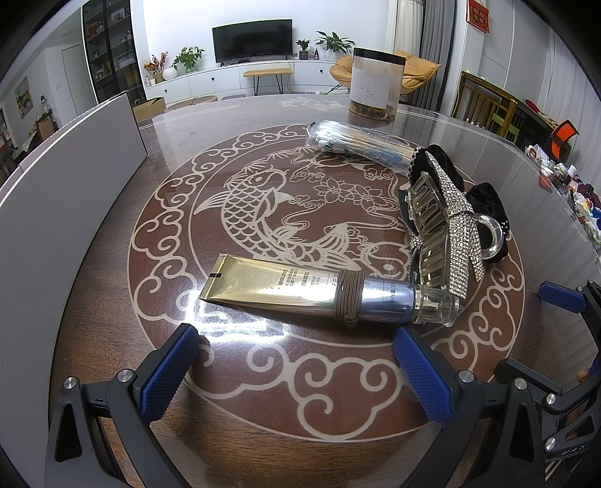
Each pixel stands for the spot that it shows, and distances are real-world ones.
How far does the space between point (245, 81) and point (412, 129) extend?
2.739m

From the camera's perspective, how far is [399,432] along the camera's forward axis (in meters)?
0.088

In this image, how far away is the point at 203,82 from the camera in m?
2.032

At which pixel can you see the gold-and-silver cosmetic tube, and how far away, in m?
[323, 292], 0.123 m

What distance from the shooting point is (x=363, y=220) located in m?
0.178

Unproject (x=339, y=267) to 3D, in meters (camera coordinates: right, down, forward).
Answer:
(0.030, 0.005, 0.152)

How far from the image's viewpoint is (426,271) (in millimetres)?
126

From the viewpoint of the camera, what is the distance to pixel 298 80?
216.6cm

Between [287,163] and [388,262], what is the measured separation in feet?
0.483

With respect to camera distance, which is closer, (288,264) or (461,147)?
(288,264)

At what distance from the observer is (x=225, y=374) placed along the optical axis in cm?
11.1

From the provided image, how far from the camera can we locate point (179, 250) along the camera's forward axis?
0.162 meters

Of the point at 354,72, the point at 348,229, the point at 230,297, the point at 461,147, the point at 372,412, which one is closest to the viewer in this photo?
the point at 372,412

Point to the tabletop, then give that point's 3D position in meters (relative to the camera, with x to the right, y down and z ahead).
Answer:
[112,300], at (-0.138, 0.032, 0.135)

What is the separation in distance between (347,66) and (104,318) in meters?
2.415

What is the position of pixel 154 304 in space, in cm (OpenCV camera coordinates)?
(-9.6, 3.1, 13.5)

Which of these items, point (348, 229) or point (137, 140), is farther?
point (137, 140)

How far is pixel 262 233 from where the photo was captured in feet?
0.560

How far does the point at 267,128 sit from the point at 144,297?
0.272 m
